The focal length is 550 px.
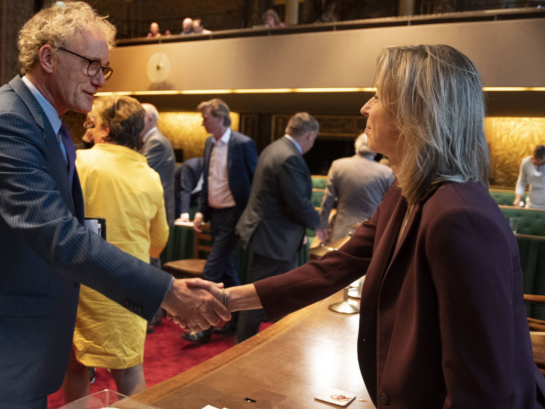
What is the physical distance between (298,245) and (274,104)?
24.5 feet

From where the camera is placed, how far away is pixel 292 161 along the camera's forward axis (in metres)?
3.74

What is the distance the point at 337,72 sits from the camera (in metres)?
8.80

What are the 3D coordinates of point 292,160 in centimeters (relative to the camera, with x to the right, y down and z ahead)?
(13, -30, 374)

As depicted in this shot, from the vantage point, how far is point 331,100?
10.1 m

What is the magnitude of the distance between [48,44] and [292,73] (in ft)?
25.9

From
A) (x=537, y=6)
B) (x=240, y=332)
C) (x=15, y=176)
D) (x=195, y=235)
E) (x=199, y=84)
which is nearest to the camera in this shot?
(x=15, y=176)

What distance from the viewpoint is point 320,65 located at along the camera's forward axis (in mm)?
8946

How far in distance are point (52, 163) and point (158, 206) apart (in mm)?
1148

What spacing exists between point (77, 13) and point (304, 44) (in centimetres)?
781

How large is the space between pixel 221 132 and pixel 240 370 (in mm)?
3333

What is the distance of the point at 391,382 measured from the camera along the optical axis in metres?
1.03

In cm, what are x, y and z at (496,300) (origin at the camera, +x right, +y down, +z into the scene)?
(37, 16, 91)

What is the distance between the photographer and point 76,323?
2.34 meters

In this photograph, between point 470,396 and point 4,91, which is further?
point 4,91

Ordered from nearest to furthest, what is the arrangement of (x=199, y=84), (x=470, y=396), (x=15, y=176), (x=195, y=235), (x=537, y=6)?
(x=470, y=396) < (x=15, y=176) < (x=195, y=235) < (x=537, y=6) < (x=199, y=84)

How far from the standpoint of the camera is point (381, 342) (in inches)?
43.1

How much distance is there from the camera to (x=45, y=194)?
4.42 feet

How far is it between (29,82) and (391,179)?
134 inches

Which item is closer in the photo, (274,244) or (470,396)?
(470,396)

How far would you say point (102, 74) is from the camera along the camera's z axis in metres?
1.66

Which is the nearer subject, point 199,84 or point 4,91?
point 4,91

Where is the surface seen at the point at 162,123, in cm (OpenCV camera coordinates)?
(-288, -213, 1425)
